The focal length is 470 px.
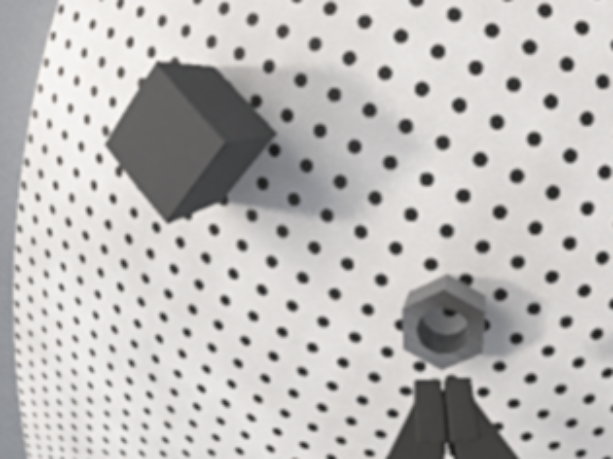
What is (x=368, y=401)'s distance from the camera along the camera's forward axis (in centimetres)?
17.5

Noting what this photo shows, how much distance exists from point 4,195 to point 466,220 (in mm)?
1836

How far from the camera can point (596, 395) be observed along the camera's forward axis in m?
0.14

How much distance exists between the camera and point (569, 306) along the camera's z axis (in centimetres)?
13.8

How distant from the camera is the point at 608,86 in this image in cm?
11.6

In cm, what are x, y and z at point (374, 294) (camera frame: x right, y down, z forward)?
(2.3, 2.3, 16.1)

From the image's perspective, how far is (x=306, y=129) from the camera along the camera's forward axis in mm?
154

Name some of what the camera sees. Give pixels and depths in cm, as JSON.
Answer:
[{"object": "cube", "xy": [187, 139], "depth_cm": 13.1}, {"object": "nut", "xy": [434, 341], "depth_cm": 15.1}]

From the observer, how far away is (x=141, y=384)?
0.22 m

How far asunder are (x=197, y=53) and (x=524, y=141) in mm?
117

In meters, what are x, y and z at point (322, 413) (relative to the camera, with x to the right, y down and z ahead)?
(0.004, 0.075, 0.184)

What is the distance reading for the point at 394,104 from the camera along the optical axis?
0.14 meters

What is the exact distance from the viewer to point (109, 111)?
0.600ft
